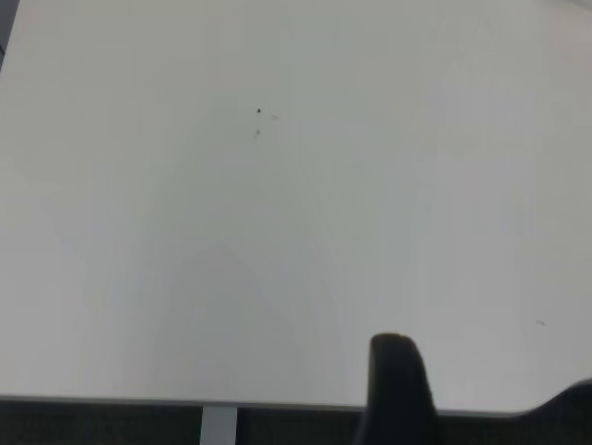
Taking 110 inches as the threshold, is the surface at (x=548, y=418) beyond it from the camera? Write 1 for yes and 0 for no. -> 0
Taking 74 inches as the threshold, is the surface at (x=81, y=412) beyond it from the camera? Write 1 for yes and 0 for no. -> 0
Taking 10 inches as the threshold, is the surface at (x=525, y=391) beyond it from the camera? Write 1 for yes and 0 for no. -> 1
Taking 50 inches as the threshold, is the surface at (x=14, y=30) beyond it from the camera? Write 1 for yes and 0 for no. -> 0
